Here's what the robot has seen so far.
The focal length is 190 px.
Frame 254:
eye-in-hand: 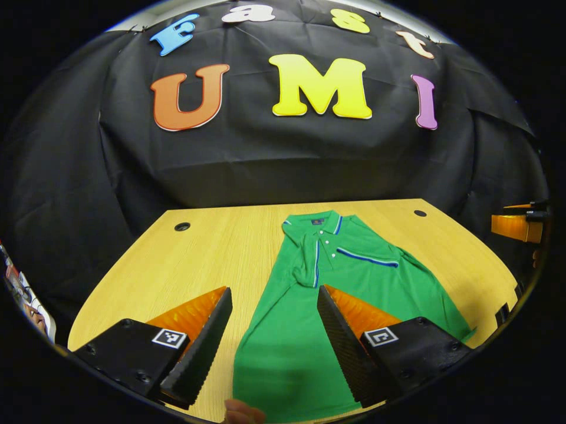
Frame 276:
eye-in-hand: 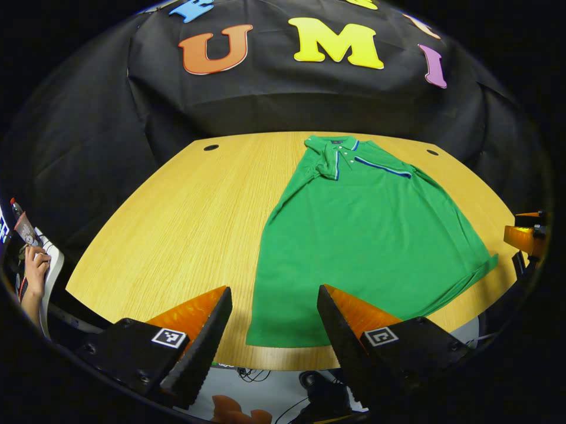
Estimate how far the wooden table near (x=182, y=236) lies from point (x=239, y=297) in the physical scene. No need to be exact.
About 15 cm.

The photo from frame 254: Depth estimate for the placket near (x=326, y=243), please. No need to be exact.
I'd say 41 cm.

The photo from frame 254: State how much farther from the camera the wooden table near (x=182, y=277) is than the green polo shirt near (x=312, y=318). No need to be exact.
Close to 8 cm.

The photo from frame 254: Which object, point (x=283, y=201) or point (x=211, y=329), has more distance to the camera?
Point (x=283, y=201) is the farther one.

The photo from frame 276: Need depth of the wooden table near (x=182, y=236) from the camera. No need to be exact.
About 26 cm from the camera.

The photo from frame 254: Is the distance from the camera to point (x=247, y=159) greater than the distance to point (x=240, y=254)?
yep

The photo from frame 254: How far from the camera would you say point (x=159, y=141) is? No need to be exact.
53 cm.

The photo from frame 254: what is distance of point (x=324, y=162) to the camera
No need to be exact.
That's 59 cm.

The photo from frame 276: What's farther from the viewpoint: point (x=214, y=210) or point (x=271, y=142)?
Point (x=271, y=142) is more distant.

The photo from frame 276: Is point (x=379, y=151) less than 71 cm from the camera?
yep

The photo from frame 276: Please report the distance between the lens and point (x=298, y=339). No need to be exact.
14 cm, roughly.

